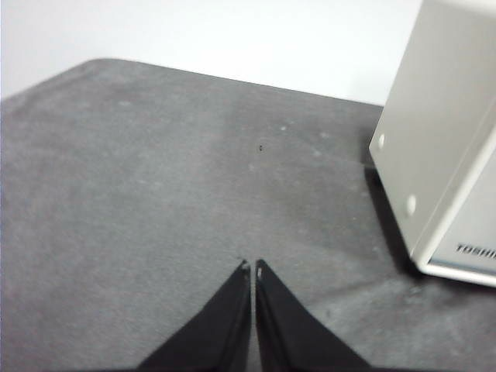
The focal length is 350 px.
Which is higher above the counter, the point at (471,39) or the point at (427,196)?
point at (471,39)
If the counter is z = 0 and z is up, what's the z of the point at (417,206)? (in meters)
0.061
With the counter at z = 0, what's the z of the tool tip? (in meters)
0.116
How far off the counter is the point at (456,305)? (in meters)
0.000
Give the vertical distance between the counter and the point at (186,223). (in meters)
0.000
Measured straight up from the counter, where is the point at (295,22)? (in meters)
0.121
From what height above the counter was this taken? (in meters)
0.207
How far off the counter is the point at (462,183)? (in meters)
0.105
